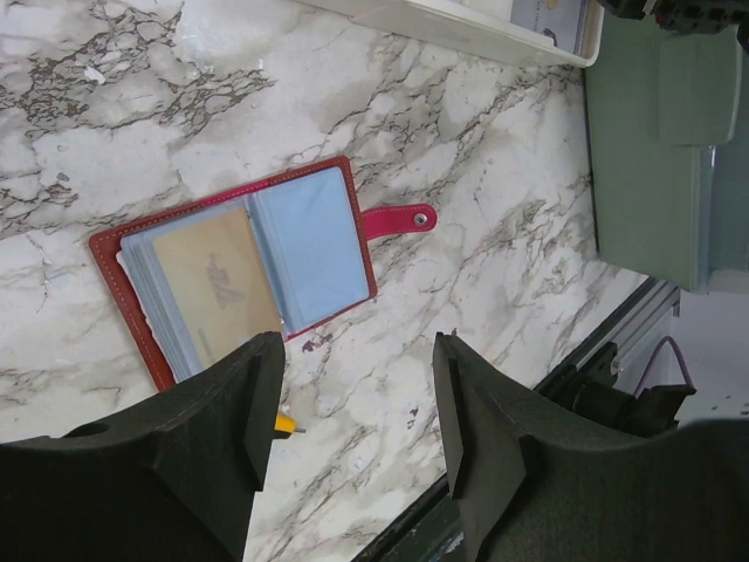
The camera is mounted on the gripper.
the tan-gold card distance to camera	254mm.
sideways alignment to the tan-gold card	85mm to the left.
